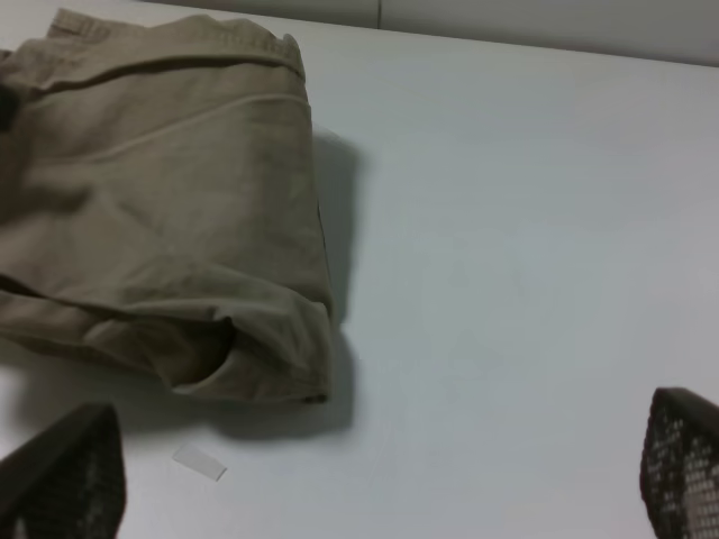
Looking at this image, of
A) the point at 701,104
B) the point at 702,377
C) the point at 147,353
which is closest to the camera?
the point at 147,353

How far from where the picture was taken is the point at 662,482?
4.49 inches

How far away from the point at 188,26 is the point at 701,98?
0.44 meters

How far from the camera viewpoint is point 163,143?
421mm

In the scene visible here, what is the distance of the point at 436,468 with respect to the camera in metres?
0.38

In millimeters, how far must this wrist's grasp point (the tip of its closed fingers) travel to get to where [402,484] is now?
266

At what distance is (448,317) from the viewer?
1.453ft

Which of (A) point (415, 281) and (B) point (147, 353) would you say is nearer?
(B) point (147, 353)

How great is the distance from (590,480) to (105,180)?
0.32 m

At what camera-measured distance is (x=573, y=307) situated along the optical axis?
0.45 m

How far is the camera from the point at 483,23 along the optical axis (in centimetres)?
64.2

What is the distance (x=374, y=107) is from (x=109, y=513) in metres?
0.50

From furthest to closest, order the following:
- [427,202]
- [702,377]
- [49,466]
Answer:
[427,202]
[702,377]
[49,466]

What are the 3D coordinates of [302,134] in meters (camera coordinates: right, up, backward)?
(-0.037, 0.094, -0.454)

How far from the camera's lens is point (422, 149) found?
546 millimetres

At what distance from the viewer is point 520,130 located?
56.3cm

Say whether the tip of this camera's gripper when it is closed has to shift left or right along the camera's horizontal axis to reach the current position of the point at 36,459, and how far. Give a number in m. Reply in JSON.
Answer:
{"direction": "left", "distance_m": 0.049}

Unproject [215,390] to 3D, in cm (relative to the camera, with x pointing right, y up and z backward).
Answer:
(-7.5, -6.1, -35.7)

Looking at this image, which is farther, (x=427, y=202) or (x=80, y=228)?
(x=427, y=202)

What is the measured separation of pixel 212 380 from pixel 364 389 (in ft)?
0.32

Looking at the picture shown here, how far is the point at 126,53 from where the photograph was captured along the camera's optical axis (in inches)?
17.57

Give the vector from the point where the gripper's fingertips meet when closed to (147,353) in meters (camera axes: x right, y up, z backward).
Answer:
(-0.114, -0.010, -0.234)

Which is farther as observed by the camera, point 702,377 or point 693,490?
point 702,377

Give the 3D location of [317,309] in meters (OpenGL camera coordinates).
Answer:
(-0.023, -0.021, -0.395)

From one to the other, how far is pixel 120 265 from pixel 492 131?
1.099 ft

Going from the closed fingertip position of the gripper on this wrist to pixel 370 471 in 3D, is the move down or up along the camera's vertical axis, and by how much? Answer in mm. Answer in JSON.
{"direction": "down", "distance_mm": 78}

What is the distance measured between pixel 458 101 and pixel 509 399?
28.7cm
